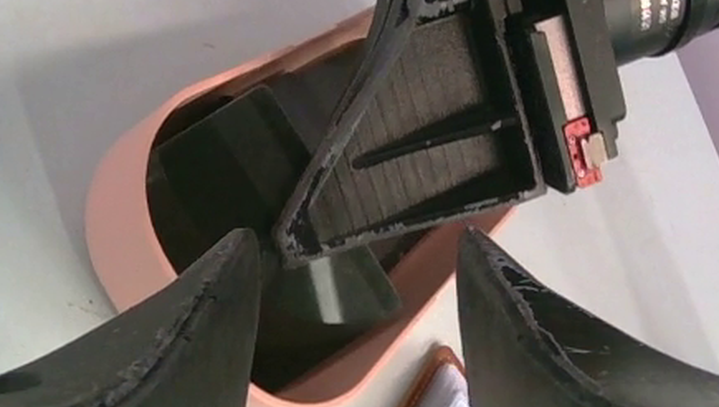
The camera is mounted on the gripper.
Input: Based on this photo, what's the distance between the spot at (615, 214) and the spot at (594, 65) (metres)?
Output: Approximately 0.289 m
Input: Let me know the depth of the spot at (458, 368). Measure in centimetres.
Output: Approximately 30.0 cm
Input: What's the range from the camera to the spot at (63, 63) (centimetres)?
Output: Approximately 22.0 cm
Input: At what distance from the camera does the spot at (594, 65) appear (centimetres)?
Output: Approximately 18.8 cm
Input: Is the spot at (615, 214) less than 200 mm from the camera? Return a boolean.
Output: False
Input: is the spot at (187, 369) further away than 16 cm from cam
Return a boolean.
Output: False
